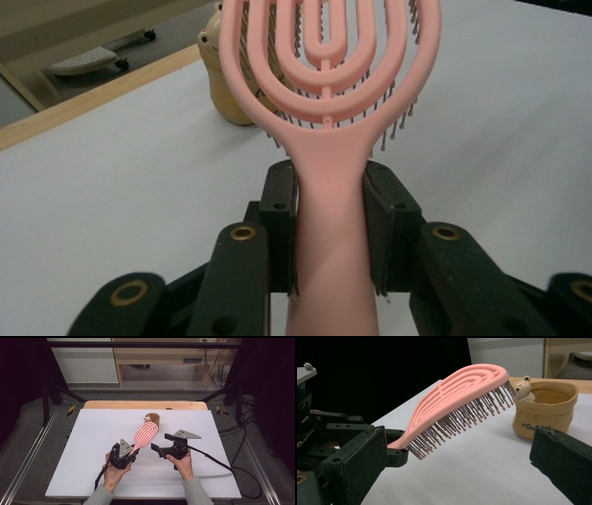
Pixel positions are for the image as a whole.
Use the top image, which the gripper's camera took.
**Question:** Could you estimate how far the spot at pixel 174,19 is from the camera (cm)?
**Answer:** About 205.6 centimetres from the camera.

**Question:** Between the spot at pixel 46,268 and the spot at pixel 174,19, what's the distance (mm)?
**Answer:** They're about 2231 millimetres apart.

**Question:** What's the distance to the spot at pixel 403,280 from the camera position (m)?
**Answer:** I'd say 0.068 metres.

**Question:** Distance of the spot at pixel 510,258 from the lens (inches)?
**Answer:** Roughly 7.2 inches from the viewpoint.

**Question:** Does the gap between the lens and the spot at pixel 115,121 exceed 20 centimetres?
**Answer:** Yep

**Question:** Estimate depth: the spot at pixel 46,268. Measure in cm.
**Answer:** Its depth is about 21.9 centimetres.

